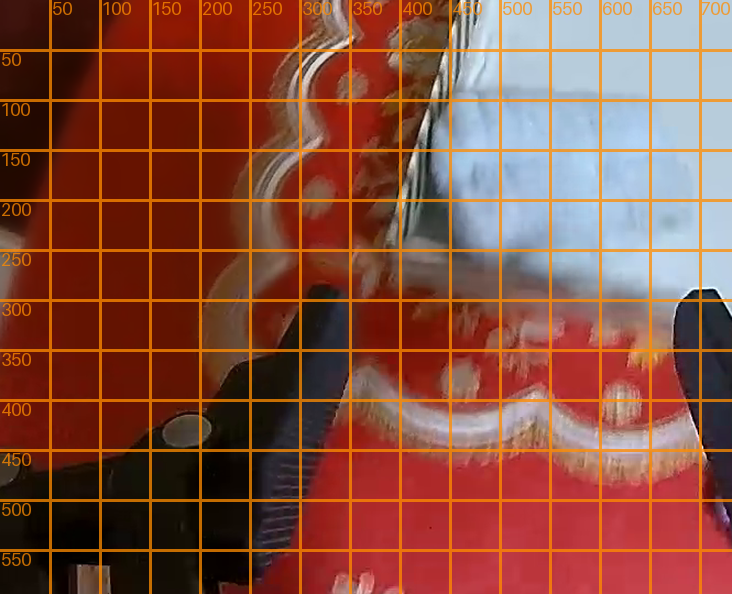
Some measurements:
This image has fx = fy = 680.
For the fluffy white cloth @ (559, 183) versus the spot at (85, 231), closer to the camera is the fluffy white cloth @ (559, 183).
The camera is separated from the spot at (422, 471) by 19.9 cm.
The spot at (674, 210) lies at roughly 18.8 cm from the camera.
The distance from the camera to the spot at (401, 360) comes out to 20.8 cm.
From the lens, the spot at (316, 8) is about 24.9 cm away.
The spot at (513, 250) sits 17.4 cm from the camera.
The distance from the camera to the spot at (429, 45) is 23.8 cm.
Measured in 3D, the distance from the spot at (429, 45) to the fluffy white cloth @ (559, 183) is 9.3 cm.
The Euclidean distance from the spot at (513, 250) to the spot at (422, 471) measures 7.3 cm.
